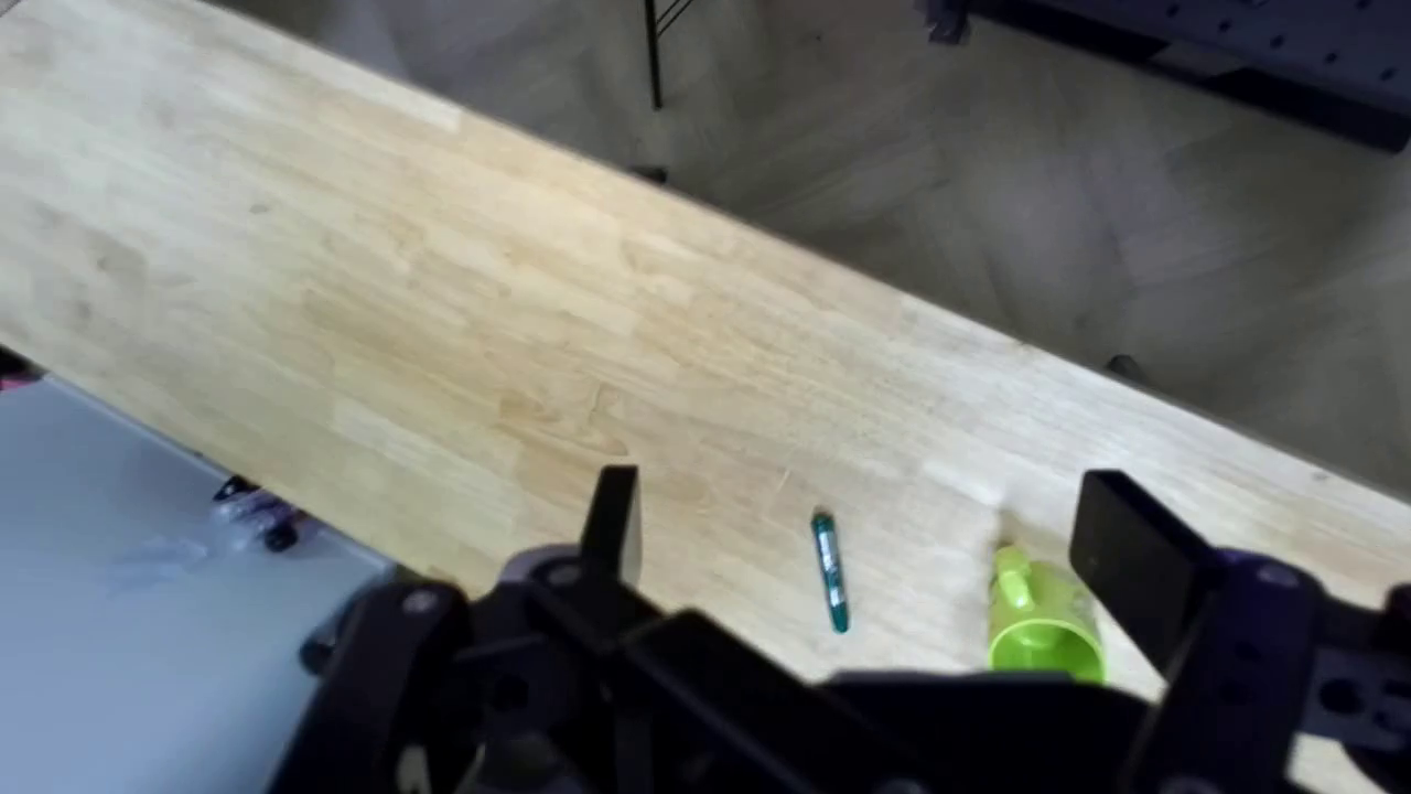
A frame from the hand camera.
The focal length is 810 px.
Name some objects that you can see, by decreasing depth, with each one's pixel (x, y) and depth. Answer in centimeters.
green marker: [822, 524], 72.6 cm
lime green mug: [1042, 618], 60.1 cm

